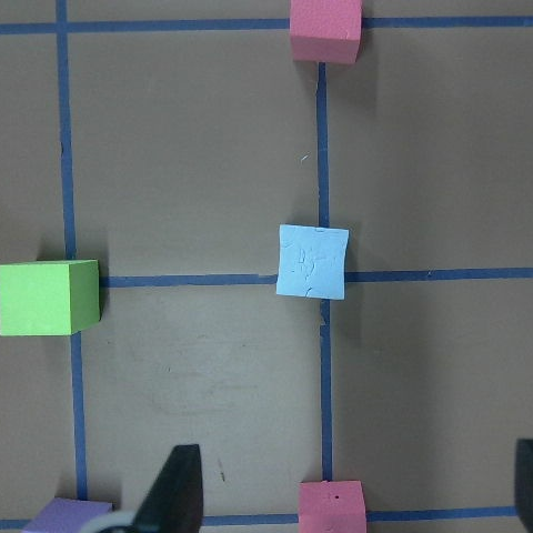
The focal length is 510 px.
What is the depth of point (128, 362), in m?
0.499
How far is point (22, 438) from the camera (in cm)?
50.1
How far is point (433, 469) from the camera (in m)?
0.510
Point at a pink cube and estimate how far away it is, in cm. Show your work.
Pixel: (325, 27)
Endpoints: (290, 32), (360, 32)
Size in pixels = 360 - 290 = 70 px
Actual size ≈ 5.9 cm
Distance = focal length * actual size / size in pixels = 510 * 5.9 / 70 = 43.0 cm
